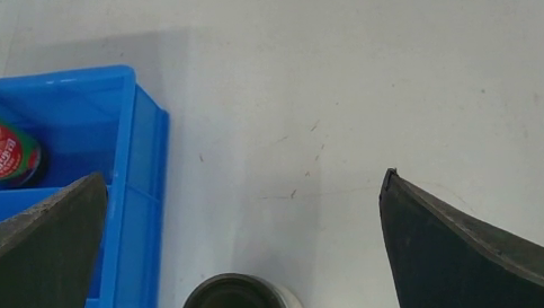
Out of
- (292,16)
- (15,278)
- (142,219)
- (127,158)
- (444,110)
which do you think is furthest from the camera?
(292,16)

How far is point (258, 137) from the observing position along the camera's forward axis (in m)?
0.42

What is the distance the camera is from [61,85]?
0.38 m

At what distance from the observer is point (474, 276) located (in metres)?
0.09

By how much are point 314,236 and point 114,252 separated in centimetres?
15.4

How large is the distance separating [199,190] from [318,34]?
17.7 cm

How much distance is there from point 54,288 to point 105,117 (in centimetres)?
35.4

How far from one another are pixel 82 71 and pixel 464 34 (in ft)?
1.05

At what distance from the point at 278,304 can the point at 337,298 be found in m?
0.11

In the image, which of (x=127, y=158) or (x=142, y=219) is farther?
(x=142, y=219)

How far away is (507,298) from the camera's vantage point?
0.08 metres

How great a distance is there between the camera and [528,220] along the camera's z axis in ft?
1.21

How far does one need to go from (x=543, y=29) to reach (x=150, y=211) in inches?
14.08

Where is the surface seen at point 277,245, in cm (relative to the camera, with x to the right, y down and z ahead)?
(0.4, 7.2, 39.3)

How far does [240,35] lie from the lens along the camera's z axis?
0.46 metres

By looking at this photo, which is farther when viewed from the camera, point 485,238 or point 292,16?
point 292,16

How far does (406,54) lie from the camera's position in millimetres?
424

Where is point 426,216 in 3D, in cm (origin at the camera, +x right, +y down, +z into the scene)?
(3.5, 1.4, 11.5)

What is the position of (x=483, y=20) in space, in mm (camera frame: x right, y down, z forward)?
(182, -115, 422)

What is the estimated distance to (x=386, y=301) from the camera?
0.37 metres

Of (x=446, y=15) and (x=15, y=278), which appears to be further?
(x=446, y=15)

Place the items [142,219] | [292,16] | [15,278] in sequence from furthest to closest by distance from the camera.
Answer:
[292,16] > [142,219] > [15,278]

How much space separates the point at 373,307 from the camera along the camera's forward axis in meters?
0.37
